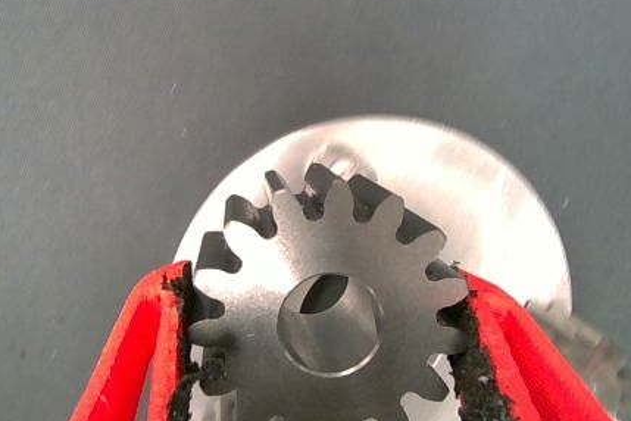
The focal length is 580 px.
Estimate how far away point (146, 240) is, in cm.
19.0
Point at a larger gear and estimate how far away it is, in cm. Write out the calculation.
Position in the image: (347, 264)
Edges: (202, 303), (437, 316)
Apparent size = sqrt((437 - 202)^2 + (316 - 303)^2) = 235 px
True size: about 3.5 cm
Distance = focal length * true size / apparent size = 580 * 3.5 / 235 = 8.6 cm
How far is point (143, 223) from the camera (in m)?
0.189
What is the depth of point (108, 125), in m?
0.184
